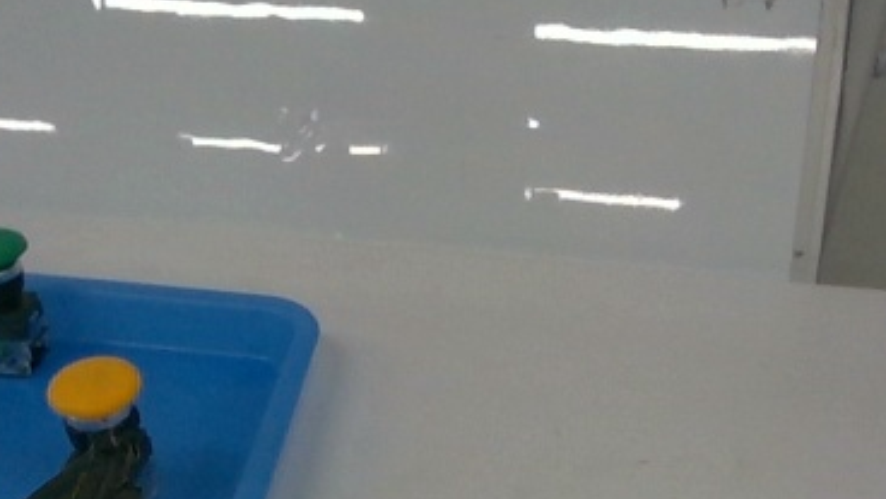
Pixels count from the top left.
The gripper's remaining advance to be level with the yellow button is 24.7 cm.
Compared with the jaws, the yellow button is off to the left.
